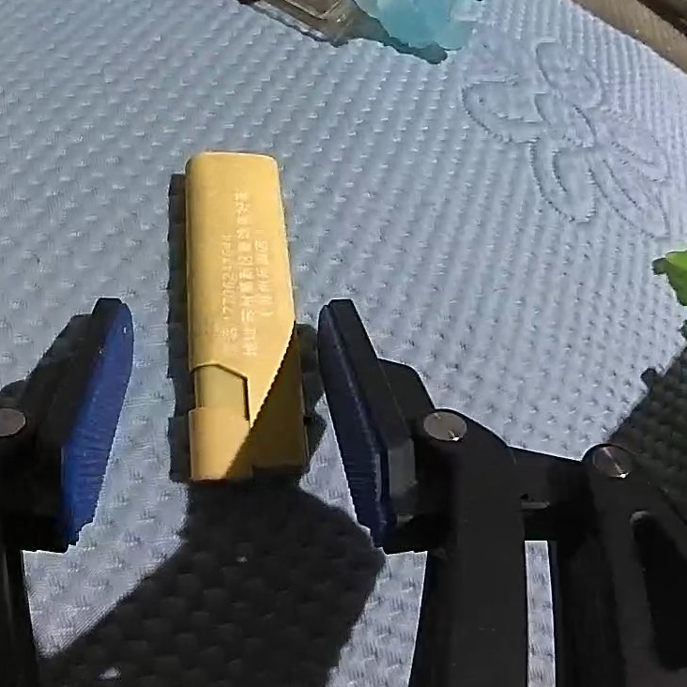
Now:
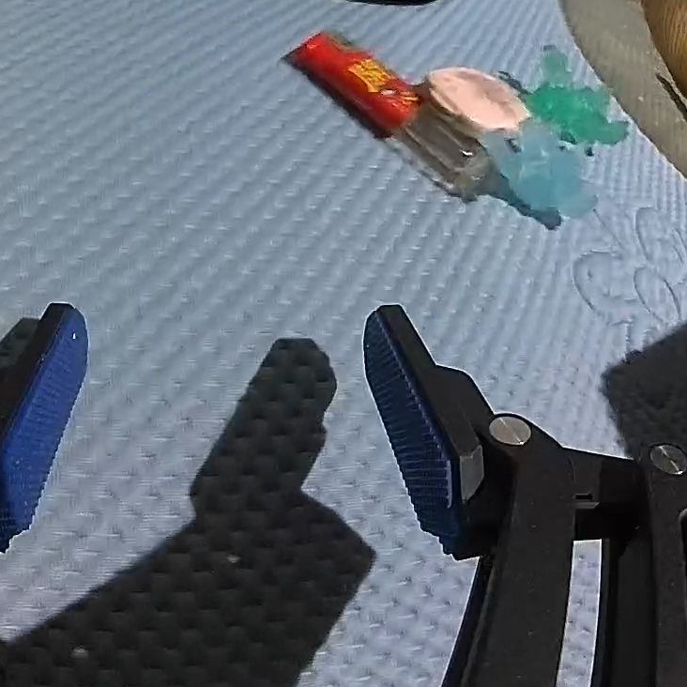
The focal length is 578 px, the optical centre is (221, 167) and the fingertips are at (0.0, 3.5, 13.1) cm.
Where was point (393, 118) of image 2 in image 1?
out of view
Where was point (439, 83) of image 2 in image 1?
out of view
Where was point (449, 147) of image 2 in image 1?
[313, 0]
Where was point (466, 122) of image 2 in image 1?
out of view
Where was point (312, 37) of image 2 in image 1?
out of view
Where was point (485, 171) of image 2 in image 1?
[349, 13]
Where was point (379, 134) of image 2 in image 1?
out of view
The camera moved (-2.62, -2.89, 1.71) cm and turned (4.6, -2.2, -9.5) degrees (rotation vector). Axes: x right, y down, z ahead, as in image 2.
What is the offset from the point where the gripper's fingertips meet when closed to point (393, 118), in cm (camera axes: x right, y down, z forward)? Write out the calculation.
Same point in image 1: out of view, so can't triangulate
Depth ≈ 17.7 cm
Right of the camera ≈ 5.5 cm
Down from the camera ≈ -1.5 cm
From the fingertips = (right, down, depth) − fingertips = (5.5, -1.5, 17.7) − (0.0, 3.5, 13.1) = (5.5, -5.0, 4.6) cm
Between the fingers? no
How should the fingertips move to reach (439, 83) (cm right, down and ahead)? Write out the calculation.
Same point in image 1: out of view, so can't triangulate
Depth ≈ 18.1 cm
Right of the camera ≈ 7.2 cm
Down from the camera ≈ -2.8 cm
From the fingertips = (right, down, depth) − fingertips = (7.2, -2.8, 18.1) − (0.0, 3.5, 13.1) = (7.2, -6.3, 5.0) cm
Between the fingers? no
